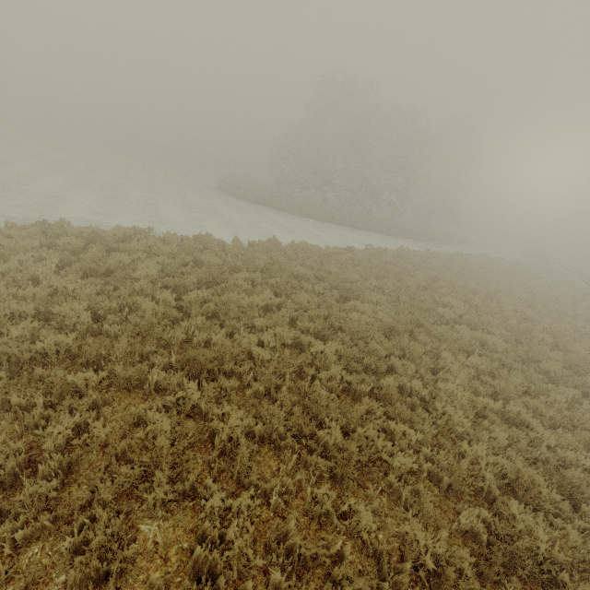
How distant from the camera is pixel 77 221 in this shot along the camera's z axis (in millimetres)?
13297

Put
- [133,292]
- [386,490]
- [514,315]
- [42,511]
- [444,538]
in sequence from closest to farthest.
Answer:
[42,511] → [444,538] → [386,490] → [133,292] → [514,315]

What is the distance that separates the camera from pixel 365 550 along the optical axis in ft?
12.1

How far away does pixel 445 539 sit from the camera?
3914mm

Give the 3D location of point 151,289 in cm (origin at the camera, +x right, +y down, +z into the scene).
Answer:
(-378, -13, 777)

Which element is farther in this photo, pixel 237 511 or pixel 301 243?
pixel 301 243

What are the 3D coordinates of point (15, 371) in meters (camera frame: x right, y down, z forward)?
(-4.51, 1.24, 4.75)

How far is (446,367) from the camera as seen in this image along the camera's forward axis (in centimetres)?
775

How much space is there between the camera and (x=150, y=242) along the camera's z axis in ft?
35.7

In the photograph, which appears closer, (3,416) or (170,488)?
(170,488)

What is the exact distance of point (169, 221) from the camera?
17.5 meters

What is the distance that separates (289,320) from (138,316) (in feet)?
12.2

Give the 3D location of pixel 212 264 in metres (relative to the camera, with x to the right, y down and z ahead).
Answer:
(-2.93, -1.10, 10.48)

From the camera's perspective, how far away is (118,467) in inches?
142

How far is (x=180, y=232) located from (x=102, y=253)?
23.9 ft

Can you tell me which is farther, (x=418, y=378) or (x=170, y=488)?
(x=418, y=378)

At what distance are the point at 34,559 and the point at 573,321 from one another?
21.2 metres

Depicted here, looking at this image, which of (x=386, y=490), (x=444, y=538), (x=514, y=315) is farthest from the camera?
(x=514, y=315)

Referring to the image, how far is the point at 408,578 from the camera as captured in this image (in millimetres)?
3207

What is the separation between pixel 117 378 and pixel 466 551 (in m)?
5.79

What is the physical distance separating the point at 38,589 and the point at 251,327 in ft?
18.6
